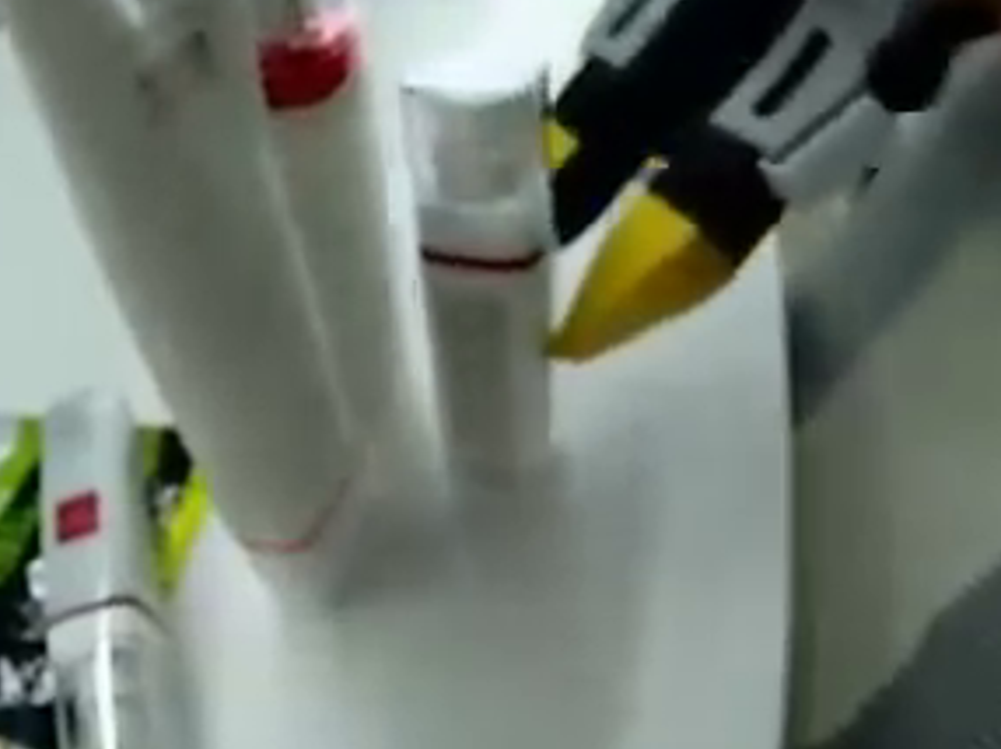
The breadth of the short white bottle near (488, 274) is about 27 millimetres.
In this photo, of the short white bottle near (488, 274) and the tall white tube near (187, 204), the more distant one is the short white bottle.
